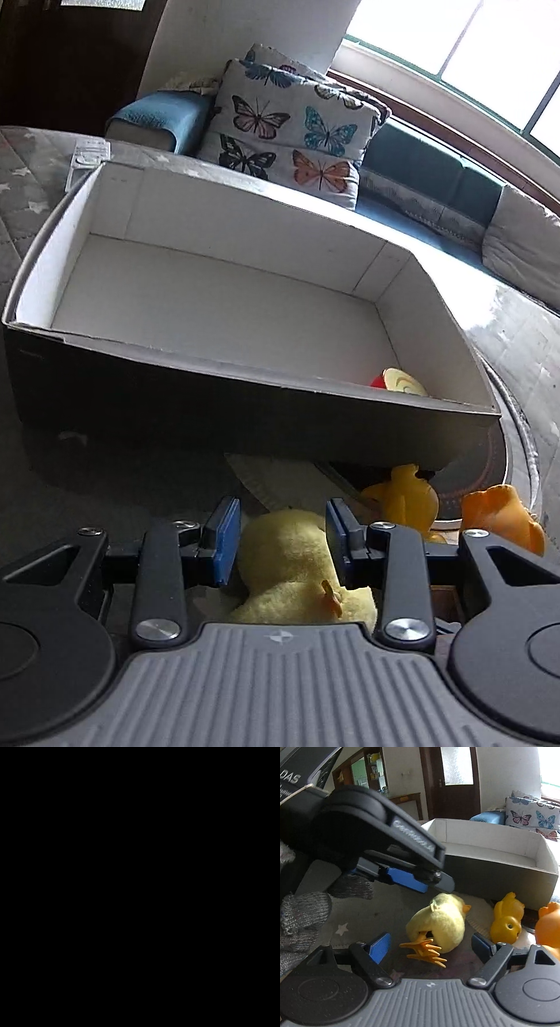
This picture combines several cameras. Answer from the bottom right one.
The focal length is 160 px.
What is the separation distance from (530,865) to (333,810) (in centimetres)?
38.3

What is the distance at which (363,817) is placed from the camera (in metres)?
0.07

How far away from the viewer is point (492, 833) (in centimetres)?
34.7

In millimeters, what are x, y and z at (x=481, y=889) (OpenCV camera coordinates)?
(97, 3, 241)

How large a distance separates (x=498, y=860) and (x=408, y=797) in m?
2.15

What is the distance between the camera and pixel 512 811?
4.131ft

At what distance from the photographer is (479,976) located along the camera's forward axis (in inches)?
2.24

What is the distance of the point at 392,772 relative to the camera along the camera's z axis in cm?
224.3

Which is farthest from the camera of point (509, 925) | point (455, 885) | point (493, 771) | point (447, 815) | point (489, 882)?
point (447, 815)

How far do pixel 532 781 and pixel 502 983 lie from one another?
81.07 inches

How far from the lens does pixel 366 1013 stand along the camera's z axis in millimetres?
37

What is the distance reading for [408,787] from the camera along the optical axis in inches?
88.42

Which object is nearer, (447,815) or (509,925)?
(509,925)

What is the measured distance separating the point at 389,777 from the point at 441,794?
1048 mm

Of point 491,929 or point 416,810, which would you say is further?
point 416,810

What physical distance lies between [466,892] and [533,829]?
1441 millimetres

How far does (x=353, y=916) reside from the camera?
0.26 m

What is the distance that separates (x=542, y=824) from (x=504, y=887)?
4.806 ft

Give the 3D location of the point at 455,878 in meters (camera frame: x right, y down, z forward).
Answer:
(0.057, -0.014, 0.253)

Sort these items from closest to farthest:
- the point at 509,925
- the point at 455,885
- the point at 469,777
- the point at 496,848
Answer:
the point at 509,925
the point at 455,885
the point at 496,848
the point at 469,777

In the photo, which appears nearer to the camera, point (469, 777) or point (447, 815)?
point (469, 777)

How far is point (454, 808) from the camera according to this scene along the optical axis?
2146 millimetres

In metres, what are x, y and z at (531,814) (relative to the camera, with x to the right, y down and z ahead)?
(1.033, -0.718, 1.138)
